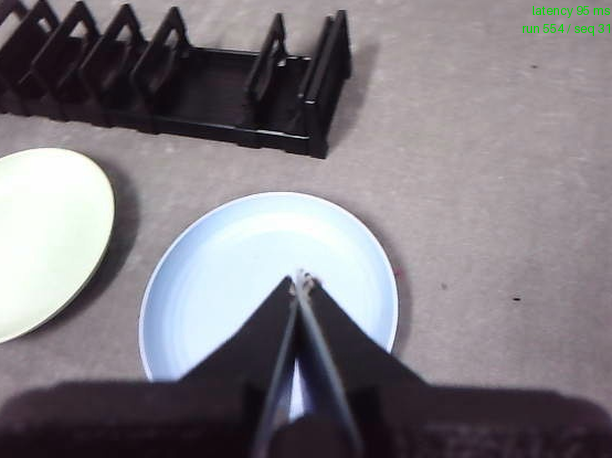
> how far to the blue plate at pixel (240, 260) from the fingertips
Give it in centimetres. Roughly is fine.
31 centimeters, roughly.
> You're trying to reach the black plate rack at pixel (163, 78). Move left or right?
It's left for the black plate rack at pixel (163, 78).
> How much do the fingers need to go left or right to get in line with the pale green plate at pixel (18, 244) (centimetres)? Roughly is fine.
About 27 centimeters left, I think.
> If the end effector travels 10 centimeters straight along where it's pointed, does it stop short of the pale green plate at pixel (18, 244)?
yes
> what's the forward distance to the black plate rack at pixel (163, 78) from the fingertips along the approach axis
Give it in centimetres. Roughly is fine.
About 42 centimeters along the axis.
